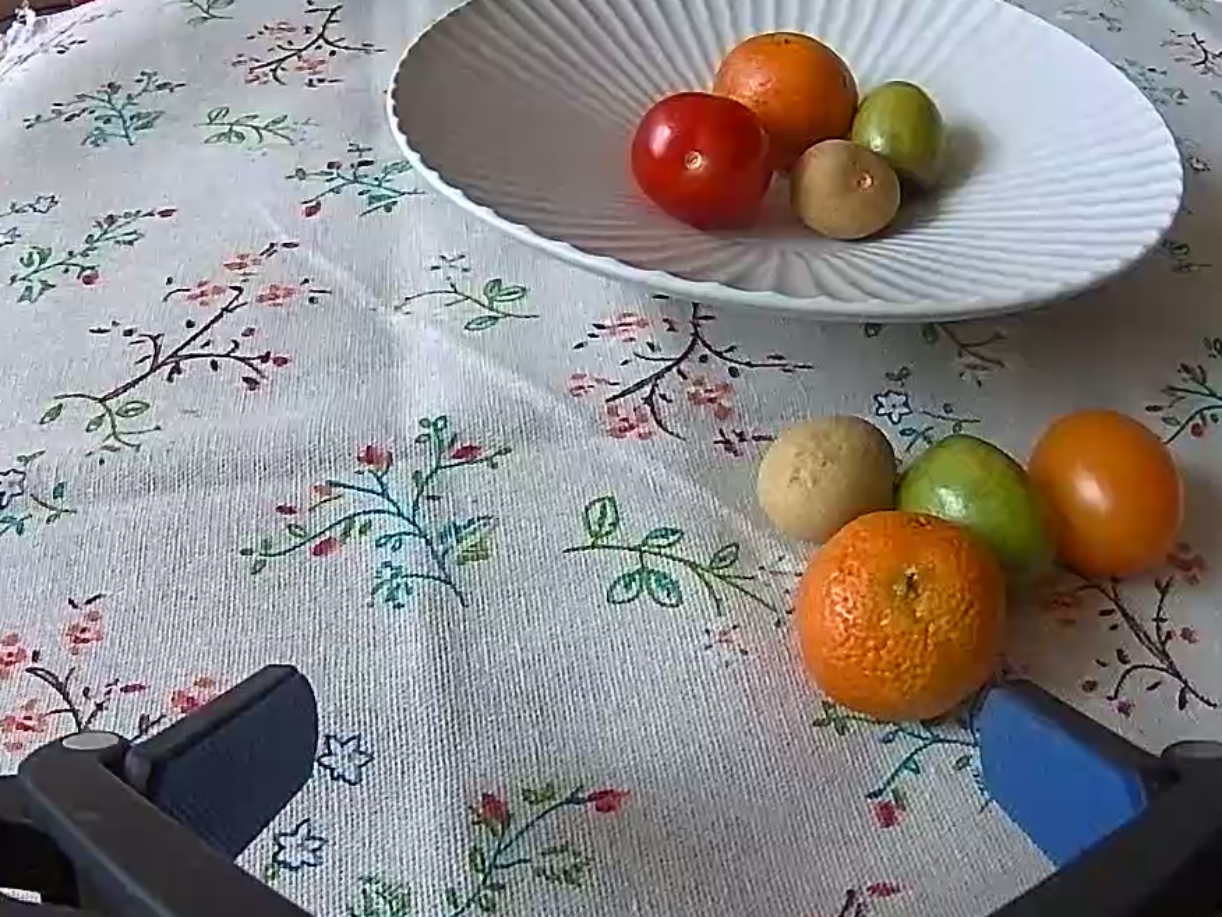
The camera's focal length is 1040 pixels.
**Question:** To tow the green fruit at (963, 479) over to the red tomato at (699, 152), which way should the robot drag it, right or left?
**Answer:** left

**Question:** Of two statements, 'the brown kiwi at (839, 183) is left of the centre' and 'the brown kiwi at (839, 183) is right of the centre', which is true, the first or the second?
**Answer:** the second

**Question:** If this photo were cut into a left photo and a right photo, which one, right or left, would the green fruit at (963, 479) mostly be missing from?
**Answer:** left

